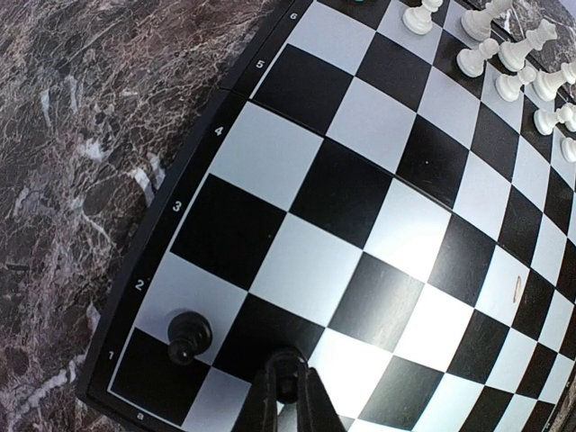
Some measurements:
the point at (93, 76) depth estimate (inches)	5
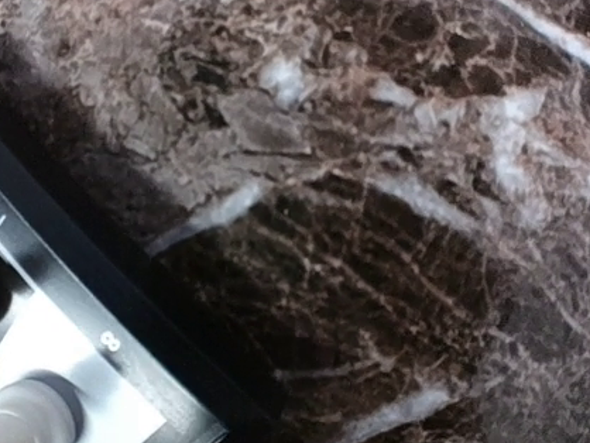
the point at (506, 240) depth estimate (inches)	3
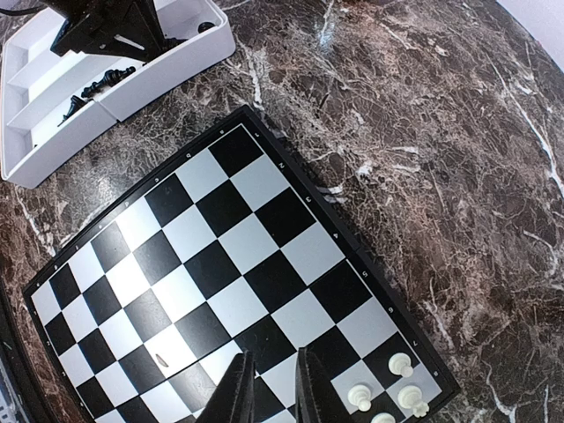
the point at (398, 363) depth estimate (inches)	7
